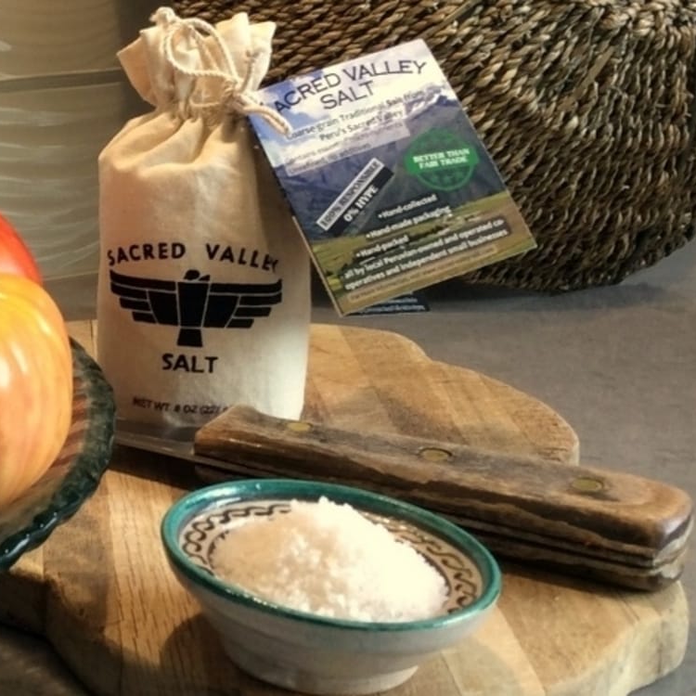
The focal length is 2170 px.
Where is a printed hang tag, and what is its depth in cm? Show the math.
Location: (387, 177)
Edge pixels: (306, 76), (464, 272)
Size in pixels = sqrt((464 - 306)^2 + (272 - 76)^2) = 252 px
Real size ≈ 8.7 cm
Depth = focal length * real size / size in pixels = 2170 * 8.7 / 252 = 74.9 cm
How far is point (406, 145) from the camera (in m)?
0.747
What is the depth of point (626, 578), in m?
0.684
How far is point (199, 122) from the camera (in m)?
0.752
